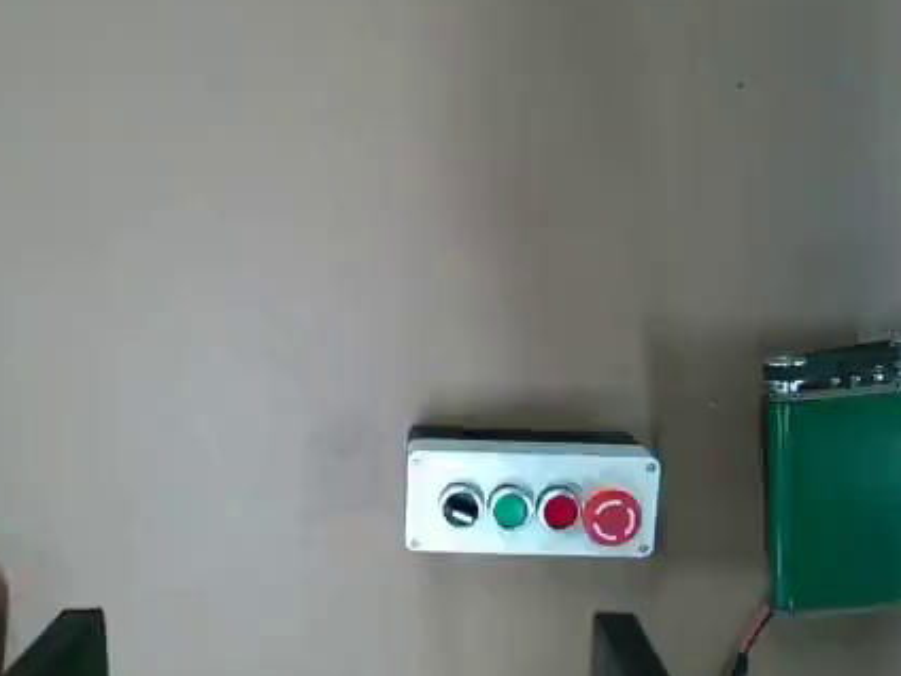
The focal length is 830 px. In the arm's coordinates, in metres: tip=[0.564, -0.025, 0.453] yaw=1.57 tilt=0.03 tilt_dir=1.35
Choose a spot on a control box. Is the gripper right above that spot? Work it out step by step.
Control box: pixel (534, 498)
Going straight down, the gripper lands at: (380, 345)
Gap right in the image ≈ 0.103 m
Gap up in the image ≈ -0.096 m
Image right, in the arm's axes = (cos(yaw), sin(yaw)) = (cos(1.57), sin(1.57)) = (0.001, 1.000)
Image up, in the arm's axes = (-sin(yaw), cos(yaw)) = (-1.000, 0.001)
Move = gap right · image right + gap up · image up = 0.103 · (0.001, 1.000) + (-0.096) · (-1.000, 0.001) = (0.096, 0.103) m
New position = tip + move = (0.564, -0.025) + (0.096, 0.103) = (0.660, 0.078) m
Distance to move = √(0.096² + 0.103²) = 0.141 m
Lined up (within 0.02 m)? 0.141 ≥ 0.02, so no
